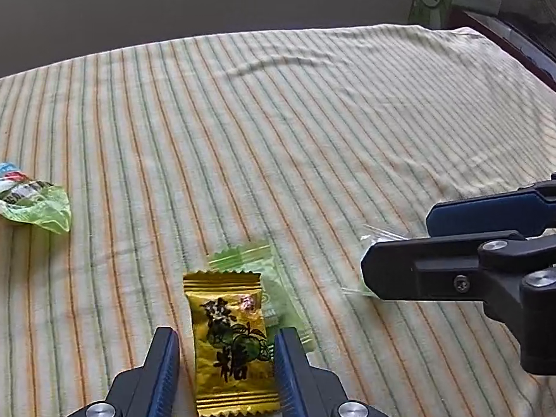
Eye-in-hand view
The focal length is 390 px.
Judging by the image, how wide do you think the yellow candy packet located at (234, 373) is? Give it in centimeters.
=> About 2.3 centimeters, judging by the image.
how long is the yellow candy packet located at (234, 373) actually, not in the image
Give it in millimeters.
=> Around 47 millimeters, longest side.
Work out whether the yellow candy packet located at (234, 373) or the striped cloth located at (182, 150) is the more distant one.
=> The striped cloth, by depth.
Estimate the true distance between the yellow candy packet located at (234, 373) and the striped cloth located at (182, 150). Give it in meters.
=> 0.120 meters
